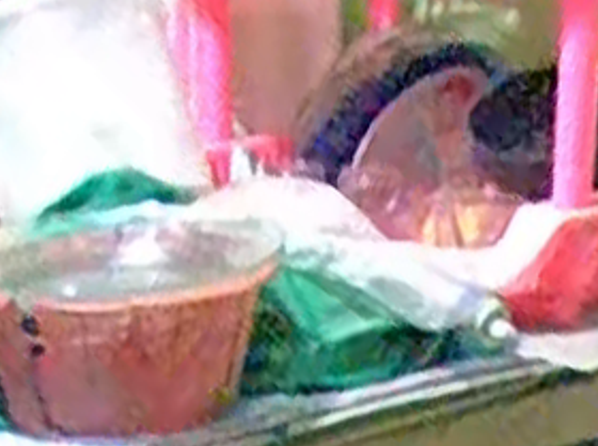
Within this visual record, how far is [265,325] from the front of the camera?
925 millimetres

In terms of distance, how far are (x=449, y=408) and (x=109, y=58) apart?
0.433 m

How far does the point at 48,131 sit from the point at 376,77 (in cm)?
32.4

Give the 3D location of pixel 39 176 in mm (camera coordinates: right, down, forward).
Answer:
(-212, -39, 1148)

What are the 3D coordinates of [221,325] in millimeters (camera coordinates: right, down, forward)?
(-47, 62, 859)

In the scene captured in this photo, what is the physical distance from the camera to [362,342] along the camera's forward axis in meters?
0.952

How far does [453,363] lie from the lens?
3.192ft

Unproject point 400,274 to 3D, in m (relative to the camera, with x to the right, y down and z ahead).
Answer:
(0.069, 0.035, 0.979)

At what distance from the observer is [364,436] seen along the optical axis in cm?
92.8

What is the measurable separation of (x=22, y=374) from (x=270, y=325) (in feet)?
0.562

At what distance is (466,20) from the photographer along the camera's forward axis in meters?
1.398

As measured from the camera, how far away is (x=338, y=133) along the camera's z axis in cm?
129.2

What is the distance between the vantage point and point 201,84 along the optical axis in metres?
1.249

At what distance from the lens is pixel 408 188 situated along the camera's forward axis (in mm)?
1230

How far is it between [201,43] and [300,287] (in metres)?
0.378

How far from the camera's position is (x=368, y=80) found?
51.64 inches
